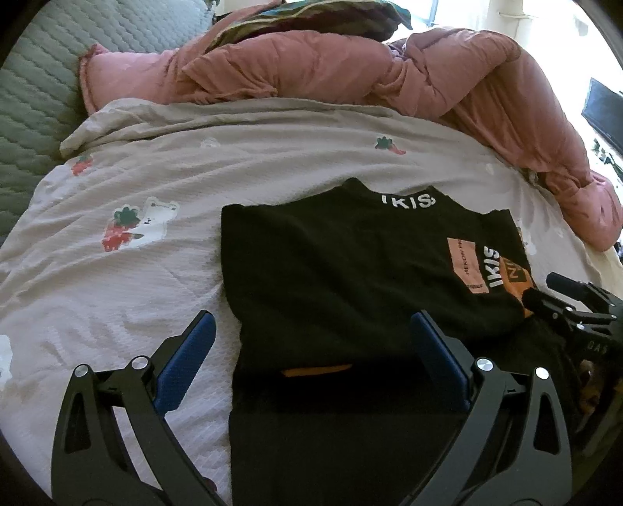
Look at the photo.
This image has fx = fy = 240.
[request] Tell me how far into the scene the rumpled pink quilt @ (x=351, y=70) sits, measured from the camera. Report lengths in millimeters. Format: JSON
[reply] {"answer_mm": 388}
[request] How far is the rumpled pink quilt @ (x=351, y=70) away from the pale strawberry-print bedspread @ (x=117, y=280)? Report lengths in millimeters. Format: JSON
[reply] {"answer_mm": 521}
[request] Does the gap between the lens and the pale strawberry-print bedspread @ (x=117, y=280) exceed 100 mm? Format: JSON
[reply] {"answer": true}
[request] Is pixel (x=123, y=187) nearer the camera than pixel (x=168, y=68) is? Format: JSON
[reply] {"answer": true}
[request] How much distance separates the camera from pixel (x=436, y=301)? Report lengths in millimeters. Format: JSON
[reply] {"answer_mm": 176}
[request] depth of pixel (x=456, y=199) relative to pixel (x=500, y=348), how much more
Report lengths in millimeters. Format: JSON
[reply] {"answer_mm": 166}
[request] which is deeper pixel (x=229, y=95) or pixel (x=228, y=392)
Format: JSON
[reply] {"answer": "pixel (x=229, y=95)"}
